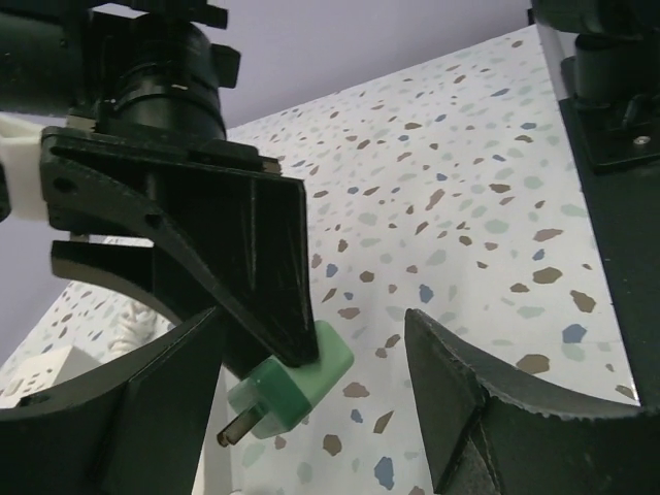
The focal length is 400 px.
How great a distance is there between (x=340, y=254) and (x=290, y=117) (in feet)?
1.339

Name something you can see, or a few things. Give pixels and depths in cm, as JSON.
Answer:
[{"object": "green plug", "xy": [294, 390], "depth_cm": 15.6}]

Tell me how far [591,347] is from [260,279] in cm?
20.6

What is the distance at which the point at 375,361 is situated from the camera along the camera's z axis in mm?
299

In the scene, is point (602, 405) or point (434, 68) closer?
point (602, 405)

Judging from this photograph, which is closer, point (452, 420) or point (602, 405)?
point (602, 405)

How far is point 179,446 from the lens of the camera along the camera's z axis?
103 millimetres

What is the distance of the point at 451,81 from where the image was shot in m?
0.549

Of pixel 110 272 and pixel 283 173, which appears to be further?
pixel 283 173

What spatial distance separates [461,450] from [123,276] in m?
0.168

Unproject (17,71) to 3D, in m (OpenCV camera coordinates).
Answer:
(-0.154, -0.086, 0.192)

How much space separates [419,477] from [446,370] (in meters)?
0.172

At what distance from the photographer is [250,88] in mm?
766

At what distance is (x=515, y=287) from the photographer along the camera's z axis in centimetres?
29.1

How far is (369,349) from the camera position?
0.309 meters

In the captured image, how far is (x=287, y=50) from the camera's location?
2.284ft

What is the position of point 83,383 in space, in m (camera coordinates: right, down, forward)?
(-0.051, 0.027, 0.081)

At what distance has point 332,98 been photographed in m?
0.691
